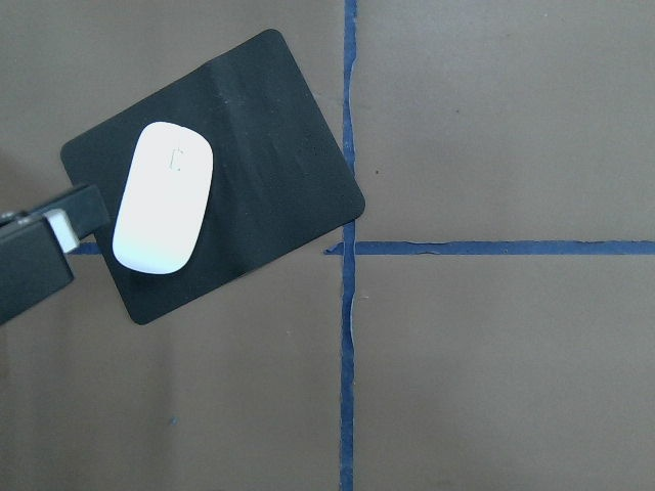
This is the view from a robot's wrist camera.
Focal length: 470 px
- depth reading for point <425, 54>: 0.358 m
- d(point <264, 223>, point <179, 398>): 0.154 m
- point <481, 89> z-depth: 0.351 m
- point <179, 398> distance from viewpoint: 0.374 m
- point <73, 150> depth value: 0.394 m
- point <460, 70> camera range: 0.354 m
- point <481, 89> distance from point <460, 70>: 0.022 m
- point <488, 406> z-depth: 0.342 m
